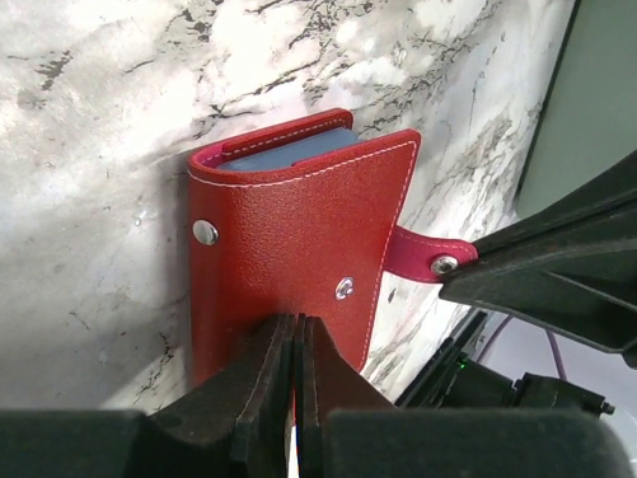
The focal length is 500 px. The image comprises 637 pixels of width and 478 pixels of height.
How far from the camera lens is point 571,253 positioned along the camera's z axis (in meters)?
0.170

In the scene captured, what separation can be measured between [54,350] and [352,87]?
4.72 inches

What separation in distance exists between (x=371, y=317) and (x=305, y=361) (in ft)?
0.310

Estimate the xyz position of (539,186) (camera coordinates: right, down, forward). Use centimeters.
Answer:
(20.4, -4.8, 46.1)

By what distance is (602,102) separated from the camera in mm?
396

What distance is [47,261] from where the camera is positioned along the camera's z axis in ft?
0.325

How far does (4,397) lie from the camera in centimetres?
10.2

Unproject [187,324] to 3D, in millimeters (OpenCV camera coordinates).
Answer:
(-38, 25, 143)

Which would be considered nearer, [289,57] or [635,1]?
[289,57]

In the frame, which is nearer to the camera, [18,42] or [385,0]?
[18,42]

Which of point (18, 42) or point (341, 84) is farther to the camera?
point (341, 84)

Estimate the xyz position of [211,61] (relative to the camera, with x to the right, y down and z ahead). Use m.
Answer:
(-0.024, -0.040, 0.115)

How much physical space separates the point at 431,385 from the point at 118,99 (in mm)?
435

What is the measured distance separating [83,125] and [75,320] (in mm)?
44

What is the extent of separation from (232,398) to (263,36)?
0.089 m

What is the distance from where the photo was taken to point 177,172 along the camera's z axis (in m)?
0.119

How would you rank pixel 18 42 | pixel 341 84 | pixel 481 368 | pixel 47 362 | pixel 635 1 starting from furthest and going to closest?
pixel 481 368
pixel 635 1
pixel 341 84
pixel 47 362
pixel 18 42

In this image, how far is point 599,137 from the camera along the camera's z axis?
0.406 meters

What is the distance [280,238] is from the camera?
129 millimetres

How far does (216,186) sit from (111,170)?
0.072 feet

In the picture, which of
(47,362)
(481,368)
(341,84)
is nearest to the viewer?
(47,362)

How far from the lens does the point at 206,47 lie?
0.371ft

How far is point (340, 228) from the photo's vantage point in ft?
0.484
